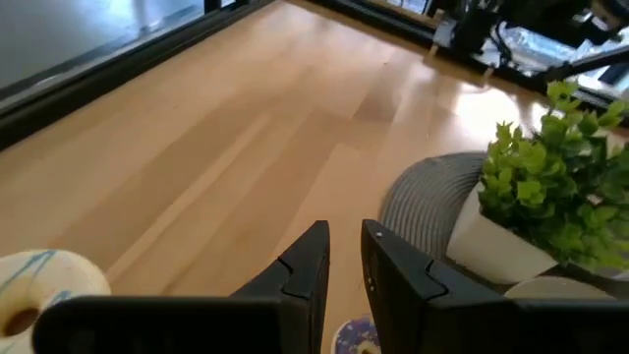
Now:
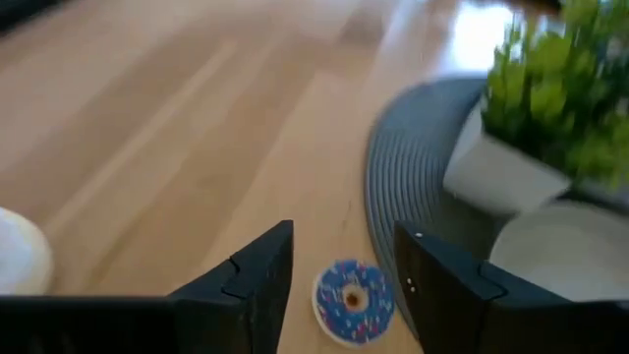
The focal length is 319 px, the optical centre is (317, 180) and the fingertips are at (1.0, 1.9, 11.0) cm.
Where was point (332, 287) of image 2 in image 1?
[349, 343]
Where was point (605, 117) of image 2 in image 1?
[579, 209]
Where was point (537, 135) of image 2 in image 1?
[525, 218]
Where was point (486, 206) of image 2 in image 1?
[488, 275]
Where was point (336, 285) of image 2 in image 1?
[352, 341]
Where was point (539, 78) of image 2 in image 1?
[523, 176]
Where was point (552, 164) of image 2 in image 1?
[540, 246]
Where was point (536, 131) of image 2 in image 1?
[524, 215]
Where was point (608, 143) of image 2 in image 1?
[583, 229]
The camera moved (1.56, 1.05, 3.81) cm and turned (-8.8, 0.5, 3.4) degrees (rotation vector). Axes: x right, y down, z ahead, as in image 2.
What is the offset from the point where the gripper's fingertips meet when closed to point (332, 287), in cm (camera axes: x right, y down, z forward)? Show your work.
Match in image 1: (349, 343)
Lens distortion: small
With the camera's turn undone = (349, 343) rotated by (8.8, -0.5, -3.4) degrees = (352, 283)
Shift in x = 352 - 332 = 20 px
Pixels from centre = 352 - 317 = 35 px
Depth = (focal length * move right - pixels from centre * move ahead) / shift = (319 * 1.56 - 35 * 3.81) / 20 = (497.64 - 133.35) / 20 = 364.29 / 20 = 18.2 cm
Right of the camera = (x - centre x) * depth / focal length = (332 - 317) * 18.2 / 319 = 0.9 cm
Down from the camera = (y - centre y) * depth / focal length = (287 - 180) * 18.2 / 319 = 6.1 cm
Offset = (right, down, depth) - fingertips = (0.9, 6.1, 18.2) - (1.0, 1.9, 11.0) = (-0.1, 4.2, 7.2) cm
Would the fingertips close on that exact spot? no
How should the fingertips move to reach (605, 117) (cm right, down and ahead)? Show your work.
Match in image 1: (579, 209)
Lens distortion: small
With the camera's turn undone = (579, 209) rotated by (8.8, -0.5, -3.4) degrees = (575, 144)
Shift in x = 575 - 605 = -30 px
Pixels from centre = 575 - 317 = 258 px
Depth = (focal length * move right - pixels from centre * move ahead) / shift = (319 * 1.56 - 258 * 3.81) / (-30) = (497.64 - 982.98) / (-30) = -485.34 / (-30) = 16.2 cm
Right of the camera ≈ 14.8 cm
Down from the camera ≈ -3.3 cm
Offset = (right, down, depth) - fingertips = (14.8, -3.3, 16.2) - (1.0, 1.9, 11.0) = (13.8, -5.2, 5.2) cm
Would the fingertips close on that exact spot? no
